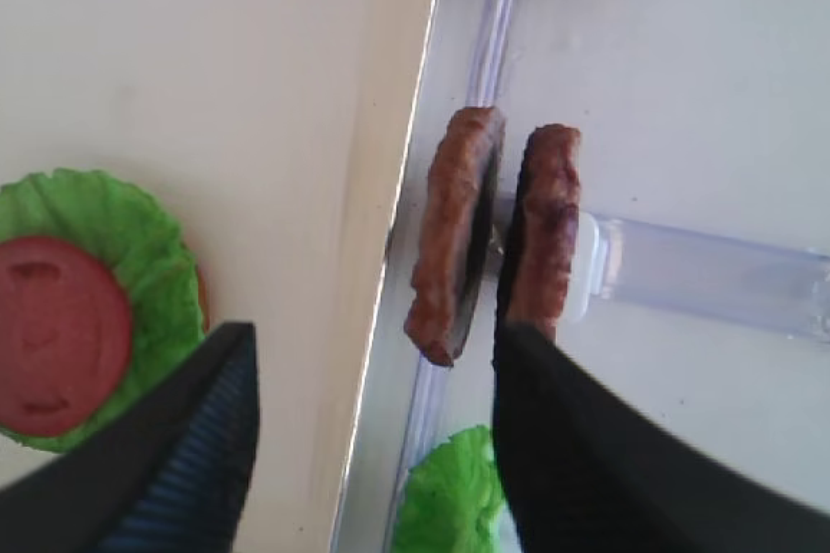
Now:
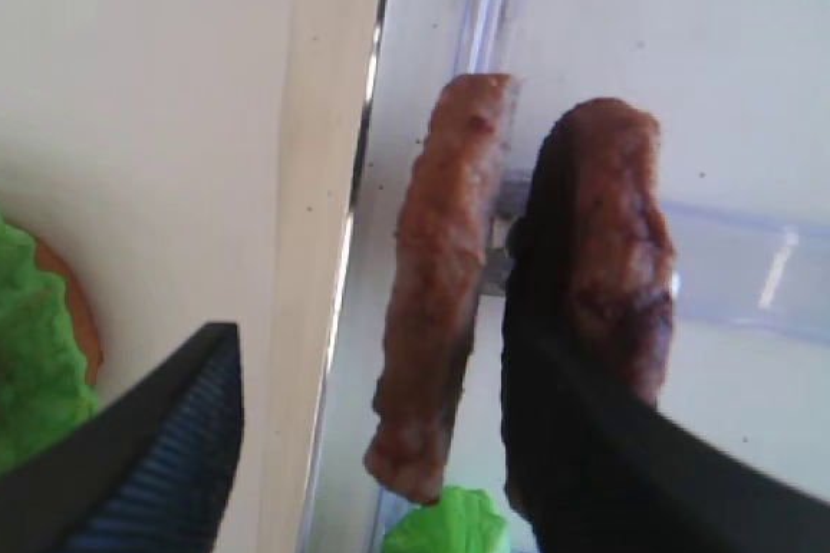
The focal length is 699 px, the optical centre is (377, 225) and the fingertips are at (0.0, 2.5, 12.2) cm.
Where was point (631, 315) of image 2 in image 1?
[553, 211]
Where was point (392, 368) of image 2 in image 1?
[423, 256]
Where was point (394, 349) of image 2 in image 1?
[424, 244]
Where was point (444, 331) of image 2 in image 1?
[454, 225]
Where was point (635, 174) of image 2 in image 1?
[561, 150]
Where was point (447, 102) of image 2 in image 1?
[457, 117]
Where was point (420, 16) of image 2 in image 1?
[442, 92]
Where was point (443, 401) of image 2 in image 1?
[452, 275]
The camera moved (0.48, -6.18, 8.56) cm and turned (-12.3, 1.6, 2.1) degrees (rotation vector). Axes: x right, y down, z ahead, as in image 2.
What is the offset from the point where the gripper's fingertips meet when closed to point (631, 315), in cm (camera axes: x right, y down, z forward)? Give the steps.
Same point in image 1: (553, 211)
Lens distortion: small
Without the rotation = (553, 211) rotated by (12.3, -1.6, -2.1) degrees = (534, 52)
Parallax in y = 52 - 315 = -263 px
Pixels from centre = 52 - 225 = -173 px
Depth = (focal length * move down - pixels from centre * move ahead) / parallax = (699 * (-6.18) - (-173) * 8.56) / (-263) = (-4319.82 - (-1480.88)) / (-263) = -2838.94 / (-263) = 10.8 cm
Right of the camera = (x - centre x) * depth / focal length = (631 - 377) * 10.8 / 699 = 3.9 cm
Down from the camera = (y - centre y) * depth / focal length = (315 - 225) * 10.8 / 699 = 1.4 cm
Offset = (right, down, depth) - fingertips = (3.9, 1.4, 10.8) - (0.0, 2.5, 12.2) = (3.9, -1.1, -1.4) cm
Between the fingers? maybe
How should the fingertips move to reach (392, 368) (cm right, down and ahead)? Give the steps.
Same point in image 1: (423, 256)
Lens distortion: small
Without the rotation = (423, 256) rotated by (12.3, -1.6, -2.1) degrees = (402, 103)
Parallax in y = 103 - 368 = -265 px
Pixels from centre = 103 - 225 = -122 px
Depth = (focal length * move down - pixels from centre * move ahead) / parallax = (699 * (-6.18) - (-122) * 8.56) / (-265) = (-4319.82 - (-1044.32)) / (-265) = -3275.5 / (-265) = 12.4 cm
Right of the camera = (x - centre x) * depth / focal length = (392 - 377) * 12.4 / 699 = 0.3 cm
Down from the camera = (y - centre y) * depth / focal length = (368 - 225) * 12.4 / 699 = 2.5 cm
Offset = (right, down, depth) - fingertips = (0.3, 2.5, 12.4) - (0.0, 2.5, 12.2) = (0.3, 0.0, 0.2) cm
Between the fingers? yes
